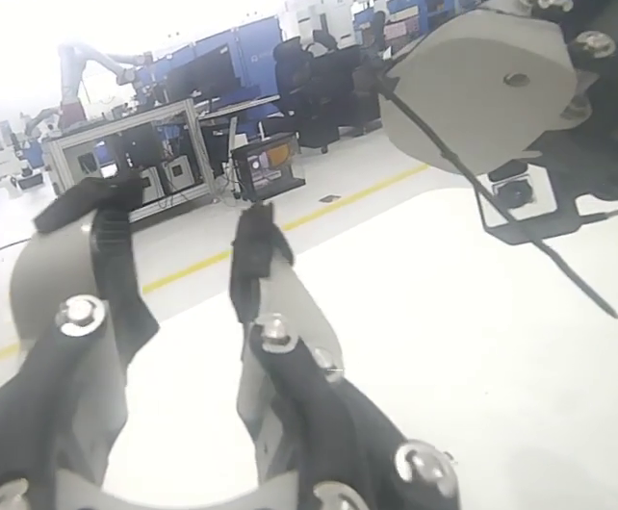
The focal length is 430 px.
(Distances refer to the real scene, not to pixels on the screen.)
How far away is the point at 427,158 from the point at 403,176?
3205 mm

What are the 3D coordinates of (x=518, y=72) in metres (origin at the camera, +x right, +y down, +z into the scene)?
(0.055, -0.052, 0.141)

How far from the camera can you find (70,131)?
302.3 cm

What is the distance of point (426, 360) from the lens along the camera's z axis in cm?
47.4

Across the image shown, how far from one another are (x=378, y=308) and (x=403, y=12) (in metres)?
6.096

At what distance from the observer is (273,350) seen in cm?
8.9

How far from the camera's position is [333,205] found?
302.7 cm

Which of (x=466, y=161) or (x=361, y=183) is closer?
(x=466, y=161)

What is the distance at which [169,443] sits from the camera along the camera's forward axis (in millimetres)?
399

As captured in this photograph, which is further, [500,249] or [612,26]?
[500,249]

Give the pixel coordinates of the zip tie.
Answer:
(570, 275)

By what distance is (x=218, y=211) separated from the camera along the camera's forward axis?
349.5cm

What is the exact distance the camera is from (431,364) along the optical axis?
1.537ft

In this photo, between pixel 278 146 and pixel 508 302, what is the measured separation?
3.141 meters

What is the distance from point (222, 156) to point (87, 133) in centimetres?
118.0

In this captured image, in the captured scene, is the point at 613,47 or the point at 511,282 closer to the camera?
the point at 613,47

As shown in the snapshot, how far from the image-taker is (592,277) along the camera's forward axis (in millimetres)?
568

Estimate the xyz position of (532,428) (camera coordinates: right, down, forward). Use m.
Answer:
(0.152, 0.126, 0.390)
